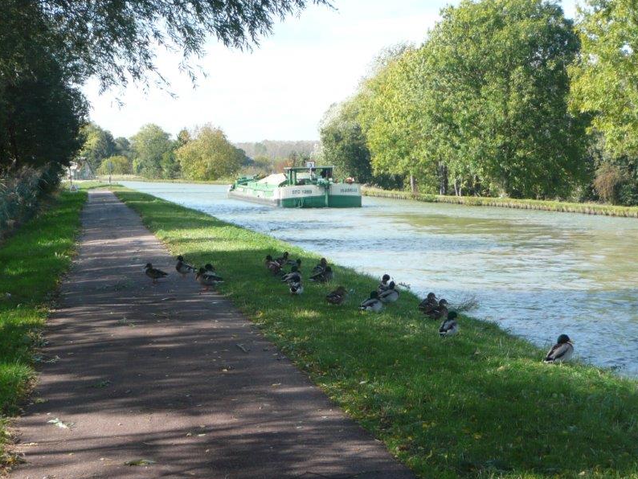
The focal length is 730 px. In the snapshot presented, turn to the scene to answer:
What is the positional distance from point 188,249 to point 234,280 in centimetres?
625

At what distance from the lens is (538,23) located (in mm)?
51733

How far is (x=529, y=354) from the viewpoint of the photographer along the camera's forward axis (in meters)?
10.1

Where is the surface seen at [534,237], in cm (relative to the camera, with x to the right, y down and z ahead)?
(928, -9, 3141)

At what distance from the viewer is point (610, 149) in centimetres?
4685

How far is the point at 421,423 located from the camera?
6.48m

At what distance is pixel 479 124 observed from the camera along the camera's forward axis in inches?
2186

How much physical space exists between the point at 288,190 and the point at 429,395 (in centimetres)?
5167

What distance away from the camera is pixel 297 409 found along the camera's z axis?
22.7 feet

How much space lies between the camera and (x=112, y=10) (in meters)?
13.0

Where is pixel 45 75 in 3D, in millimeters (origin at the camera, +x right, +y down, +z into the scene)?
(-8179, -4912, 21853)

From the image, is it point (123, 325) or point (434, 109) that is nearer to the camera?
point (123, 325)

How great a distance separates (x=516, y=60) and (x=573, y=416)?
163ft

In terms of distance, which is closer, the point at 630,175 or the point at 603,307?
the point at 603,307

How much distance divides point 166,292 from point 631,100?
31832 millimetres

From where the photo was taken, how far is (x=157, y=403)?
283 inches

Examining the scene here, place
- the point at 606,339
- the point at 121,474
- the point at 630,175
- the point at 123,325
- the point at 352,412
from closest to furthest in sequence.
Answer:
the point at 121,474
the point at 352,412
the point at 123,325
the point at 606,339
the point at 630,175

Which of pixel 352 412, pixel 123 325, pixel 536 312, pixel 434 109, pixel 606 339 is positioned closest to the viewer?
pixel 352 412

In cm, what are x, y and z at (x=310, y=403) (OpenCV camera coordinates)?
(-8, 160, 714)

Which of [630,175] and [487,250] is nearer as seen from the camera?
[487,250]

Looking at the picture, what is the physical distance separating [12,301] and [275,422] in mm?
7776

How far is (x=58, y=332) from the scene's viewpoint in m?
10.5

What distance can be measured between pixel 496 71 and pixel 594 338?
44365 mm
